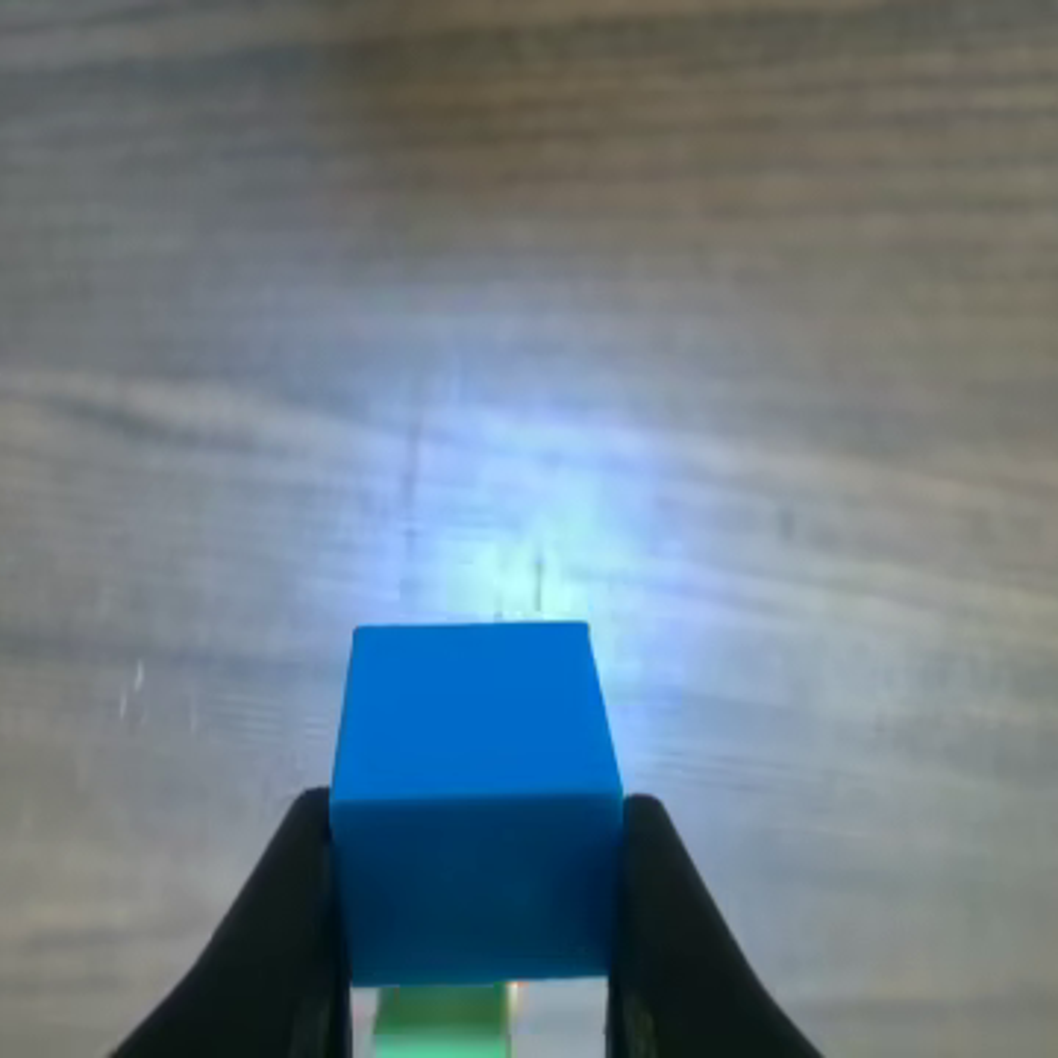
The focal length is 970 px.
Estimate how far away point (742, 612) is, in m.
0.263
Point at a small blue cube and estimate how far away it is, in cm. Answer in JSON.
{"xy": [477, 792], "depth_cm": 8.3}
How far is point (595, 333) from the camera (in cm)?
24.2
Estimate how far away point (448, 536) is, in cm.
25.9
